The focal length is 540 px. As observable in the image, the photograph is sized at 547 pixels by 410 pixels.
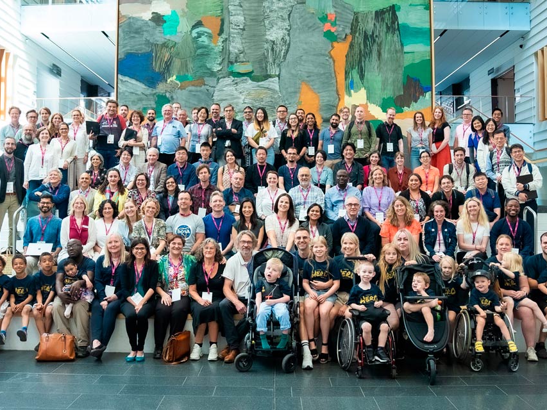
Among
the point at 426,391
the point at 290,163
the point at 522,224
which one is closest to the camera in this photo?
the point at 426,391

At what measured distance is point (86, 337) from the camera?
19.2ft

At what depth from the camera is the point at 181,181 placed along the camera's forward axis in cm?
842

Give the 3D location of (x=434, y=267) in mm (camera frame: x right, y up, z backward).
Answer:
(1666, -648, -5603)

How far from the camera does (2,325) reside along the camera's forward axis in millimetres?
5980

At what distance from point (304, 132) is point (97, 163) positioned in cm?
343

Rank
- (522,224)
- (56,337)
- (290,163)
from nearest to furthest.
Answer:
1. (56,337)
2. (522,224)
3. (290,163)

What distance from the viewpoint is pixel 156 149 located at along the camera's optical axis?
27.8 ft

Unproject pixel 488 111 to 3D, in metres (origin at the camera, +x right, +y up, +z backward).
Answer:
(5.93, 2.59, -14.92)

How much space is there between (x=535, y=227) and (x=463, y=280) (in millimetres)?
2853

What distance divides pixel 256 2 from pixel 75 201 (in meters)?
7.18

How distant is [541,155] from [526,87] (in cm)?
212

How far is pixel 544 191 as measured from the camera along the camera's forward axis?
30.0 ft

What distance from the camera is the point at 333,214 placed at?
772 centimetres

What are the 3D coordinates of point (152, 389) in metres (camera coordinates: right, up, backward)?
(-1.05, -1.60, -4.63)

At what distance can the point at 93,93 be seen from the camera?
21819 mm

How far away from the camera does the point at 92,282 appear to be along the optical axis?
6.02 metres

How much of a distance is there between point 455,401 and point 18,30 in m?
14.6

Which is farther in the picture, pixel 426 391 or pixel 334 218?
pixel 334 218

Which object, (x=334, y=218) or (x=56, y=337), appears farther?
(x=334, y=218)

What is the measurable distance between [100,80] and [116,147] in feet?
43.1

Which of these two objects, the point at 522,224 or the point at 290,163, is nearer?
the point at 522,224

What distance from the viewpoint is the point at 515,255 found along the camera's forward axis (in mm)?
6097
